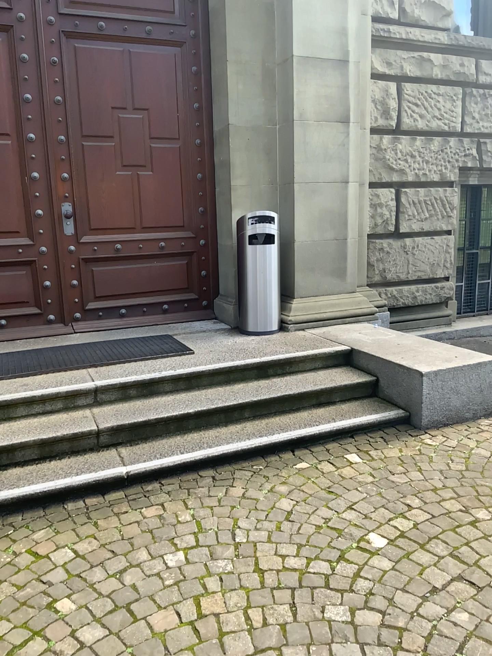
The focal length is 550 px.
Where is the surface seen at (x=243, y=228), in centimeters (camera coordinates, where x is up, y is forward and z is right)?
(80, 471, -1)

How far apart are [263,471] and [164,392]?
0.95m

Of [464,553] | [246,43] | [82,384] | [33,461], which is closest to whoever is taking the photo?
[464,553]

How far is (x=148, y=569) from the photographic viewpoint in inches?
89.3

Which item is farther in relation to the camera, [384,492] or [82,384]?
[82,384]

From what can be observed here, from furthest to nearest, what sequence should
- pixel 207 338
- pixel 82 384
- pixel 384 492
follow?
pixel 207 338 → pixel 82 384 → pixel 384 492

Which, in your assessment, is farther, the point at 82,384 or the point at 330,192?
the point at 330,192

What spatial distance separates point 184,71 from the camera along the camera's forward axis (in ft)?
16.2

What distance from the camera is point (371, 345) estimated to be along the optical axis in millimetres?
4117

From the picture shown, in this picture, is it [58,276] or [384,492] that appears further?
[58,276]

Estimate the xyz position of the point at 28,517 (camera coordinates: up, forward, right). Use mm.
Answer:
(-962, 2672, -1059)

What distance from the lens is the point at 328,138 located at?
484 cm

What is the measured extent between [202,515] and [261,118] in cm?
351

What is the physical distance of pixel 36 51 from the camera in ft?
14.4

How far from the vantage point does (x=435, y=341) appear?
4.23 m

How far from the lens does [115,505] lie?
2.77 metres

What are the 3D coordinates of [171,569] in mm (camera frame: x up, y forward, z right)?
(-1026, 2262, -303)

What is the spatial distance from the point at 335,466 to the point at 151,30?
395cm

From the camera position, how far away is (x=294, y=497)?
2.78 m

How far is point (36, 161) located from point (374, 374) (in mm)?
3236

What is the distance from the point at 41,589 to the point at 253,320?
2881 millimetres

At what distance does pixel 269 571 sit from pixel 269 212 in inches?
129

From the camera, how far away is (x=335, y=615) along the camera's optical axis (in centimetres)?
198
